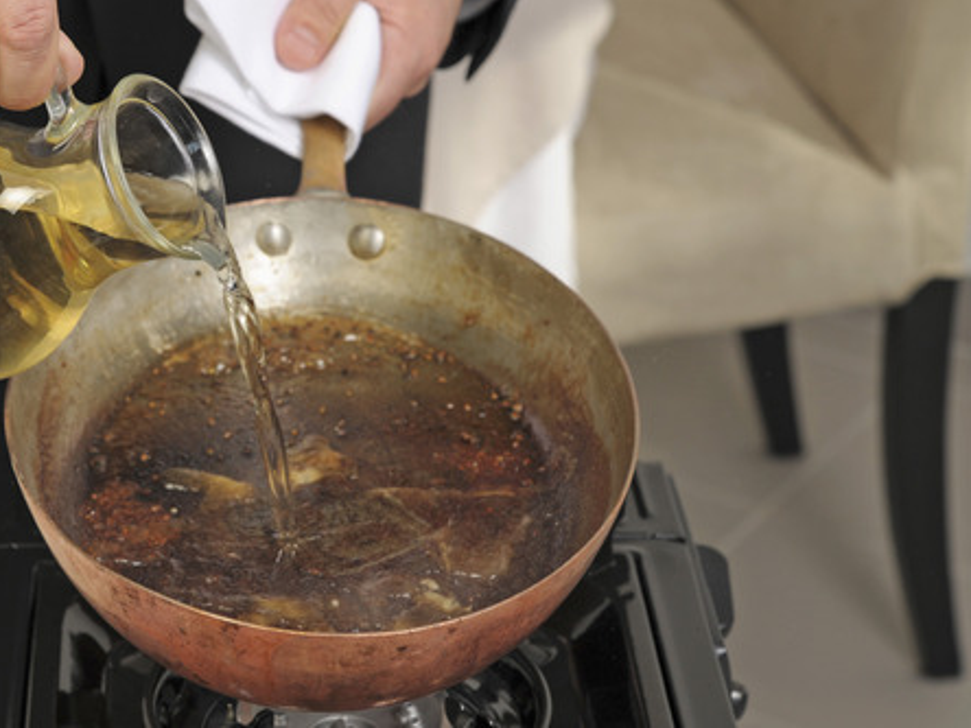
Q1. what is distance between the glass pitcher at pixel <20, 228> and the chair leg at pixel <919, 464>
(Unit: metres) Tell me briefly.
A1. Best guess: 1.29 meters.

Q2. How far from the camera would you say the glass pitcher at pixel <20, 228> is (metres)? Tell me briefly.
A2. 1.00 meters or so.

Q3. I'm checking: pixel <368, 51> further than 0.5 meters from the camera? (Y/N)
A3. Y

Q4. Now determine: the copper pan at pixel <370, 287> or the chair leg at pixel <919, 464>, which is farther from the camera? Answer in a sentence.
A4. I think the chair leg.

